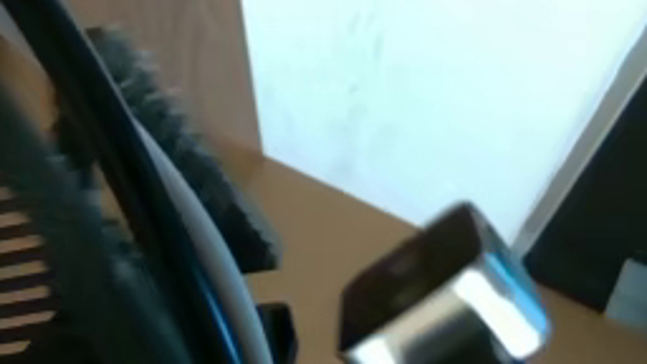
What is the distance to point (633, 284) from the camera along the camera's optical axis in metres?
1.068

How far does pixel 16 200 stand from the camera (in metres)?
0.140

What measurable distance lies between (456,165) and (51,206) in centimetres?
85.4

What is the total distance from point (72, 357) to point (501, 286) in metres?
0.085

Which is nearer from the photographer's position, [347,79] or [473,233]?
[473,233]

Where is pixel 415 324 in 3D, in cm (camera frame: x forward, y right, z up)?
(16.9, 1.9, -2.9)

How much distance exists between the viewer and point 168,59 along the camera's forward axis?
75.1 cm

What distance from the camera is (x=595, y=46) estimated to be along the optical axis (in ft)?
2.270

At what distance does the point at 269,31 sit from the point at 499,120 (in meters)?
0.259

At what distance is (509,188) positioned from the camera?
3.127ft

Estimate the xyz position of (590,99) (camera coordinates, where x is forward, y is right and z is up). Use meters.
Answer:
(0.756, 0.237, 0.072)

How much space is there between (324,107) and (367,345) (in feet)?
2.701

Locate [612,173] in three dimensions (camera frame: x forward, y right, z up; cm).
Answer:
(95.8, 32.7, 0.9)

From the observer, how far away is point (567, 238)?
106.7 centimetres

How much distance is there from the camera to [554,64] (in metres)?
0.734

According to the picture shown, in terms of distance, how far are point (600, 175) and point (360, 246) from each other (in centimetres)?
31.8

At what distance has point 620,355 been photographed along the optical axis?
1038mm

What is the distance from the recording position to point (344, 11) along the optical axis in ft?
2.631

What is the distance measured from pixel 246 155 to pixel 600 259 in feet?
1.574
